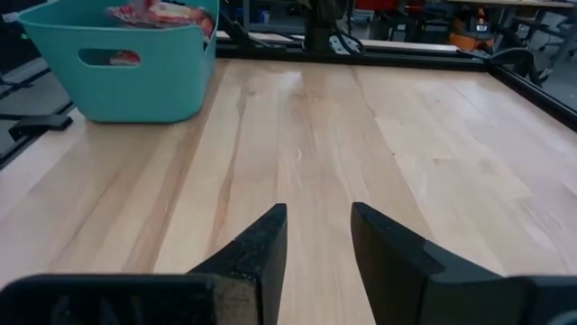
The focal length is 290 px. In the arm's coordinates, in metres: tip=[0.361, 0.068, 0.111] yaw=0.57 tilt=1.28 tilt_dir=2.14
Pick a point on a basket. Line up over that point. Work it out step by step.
Basket: pixel (135, 72)
Where the gripper would land: below the picture
Gap right in the picture: about -0.177 m
Gap up in the picture: about 0.231 m
Picture right, in the arm's axes = (cos(yaw), sin(yaw)) = (cos(0.57), sin(0.57)) = (0.842, 0.540)
Picture up, in the arm's axes = (-sin(yaw), cos(yaw)) = (-0.540, 0.842)
Move = gap right * picture right + gap up * picture up = -0.177 * (0.842, 0.540) + 0.231 * (-0.540, 0.842) = (-0.274, 0.099) m
Goal = tip + move = (0.361, 0.068) + (-0.274, 0.099) = (0.087, 0.167) m
Length of the move = sqrt((-0.274)^2 + 0.099^2) = 0.291 m
Lined up before moving (within 0.02 m)? 0.291 >= 0.02, so no
